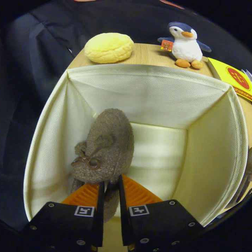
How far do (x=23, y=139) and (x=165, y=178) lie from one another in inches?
28.63

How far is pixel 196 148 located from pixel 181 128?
6.7 centimetres

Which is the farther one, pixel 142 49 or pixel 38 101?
pixel 38 101

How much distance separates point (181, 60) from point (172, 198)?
1.505ft

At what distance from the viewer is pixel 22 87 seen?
42.2 cm

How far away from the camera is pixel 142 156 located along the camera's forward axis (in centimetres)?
22.7

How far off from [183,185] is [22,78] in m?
0.86

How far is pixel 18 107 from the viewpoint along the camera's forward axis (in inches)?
16.54

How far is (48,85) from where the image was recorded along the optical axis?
22.85 inches

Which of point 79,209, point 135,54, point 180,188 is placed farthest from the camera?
point 135,54

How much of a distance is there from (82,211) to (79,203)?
0.02m

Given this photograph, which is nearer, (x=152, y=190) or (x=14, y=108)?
(x=152, y=190)

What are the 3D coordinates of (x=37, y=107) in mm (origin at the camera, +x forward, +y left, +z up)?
(561, 554, 149)

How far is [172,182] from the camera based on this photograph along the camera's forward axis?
0.20 metres

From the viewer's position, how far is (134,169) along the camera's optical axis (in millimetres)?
220

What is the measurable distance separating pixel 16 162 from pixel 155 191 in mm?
695

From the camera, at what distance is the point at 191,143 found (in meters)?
0.20

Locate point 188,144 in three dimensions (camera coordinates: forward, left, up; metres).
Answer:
(0.218, -0.135, -0.044)

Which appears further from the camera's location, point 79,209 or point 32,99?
point 32,99

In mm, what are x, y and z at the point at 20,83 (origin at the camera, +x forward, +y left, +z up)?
(400, 582, 296)

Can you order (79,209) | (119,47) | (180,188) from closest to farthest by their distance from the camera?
(79,209)
(180,188)
(119,47)

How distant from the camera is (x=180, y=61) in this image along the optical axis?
30.2 cm

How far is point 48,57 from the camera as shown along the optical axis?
45.7 centimetres
